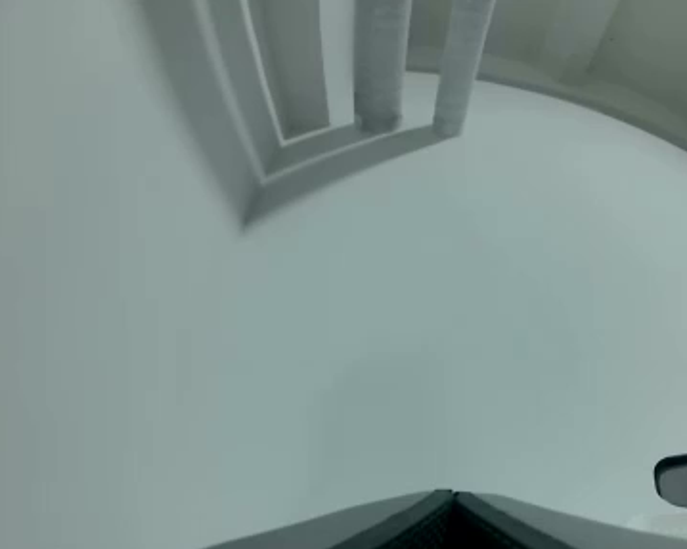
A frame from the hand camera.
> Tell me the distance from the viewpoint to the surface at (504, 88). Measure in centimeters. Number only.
110.7
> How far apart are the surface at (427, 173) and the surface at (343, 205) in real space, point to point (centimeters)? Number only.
24.8
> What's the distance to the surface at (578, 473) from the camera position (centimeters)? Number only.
30.4
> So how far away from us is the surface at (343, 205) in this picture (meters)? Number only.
0.746
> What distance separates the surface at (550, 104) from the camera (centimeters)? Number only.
103.3
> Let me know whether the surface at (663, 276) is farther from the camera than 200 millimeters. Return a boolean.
True
